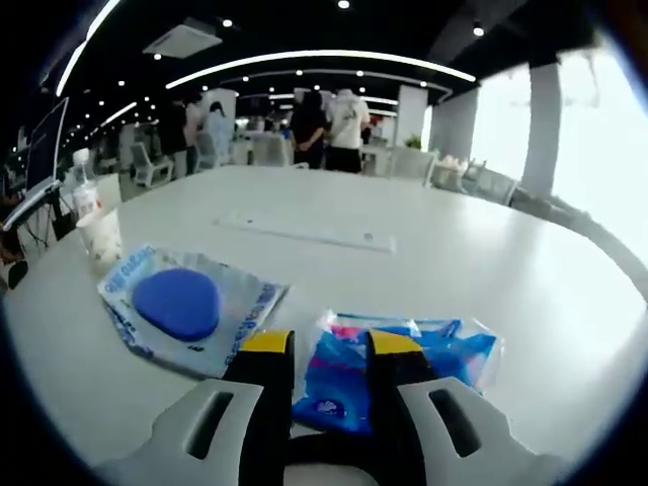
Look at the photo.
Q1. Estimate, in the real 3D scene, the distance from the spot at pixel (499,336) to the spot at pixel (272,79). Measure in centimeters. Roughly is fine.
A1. Around 588 centimetres.

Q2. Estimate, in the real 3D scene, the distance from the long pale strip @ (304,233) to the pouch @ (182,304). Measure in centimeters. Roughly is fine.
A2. Around 20 centimetres.

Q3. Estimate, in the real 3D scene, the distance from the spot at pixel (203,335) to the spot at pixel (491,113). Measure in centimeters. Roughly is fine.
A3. Around 424 centimetres.

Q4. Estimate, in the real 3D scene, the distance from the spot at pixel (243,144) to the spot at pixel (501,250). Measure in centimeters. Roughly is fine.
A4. Around 336 centimetres.

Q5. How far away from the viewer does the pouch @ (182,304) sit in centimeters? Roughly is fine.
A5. 15 centimetres or so.

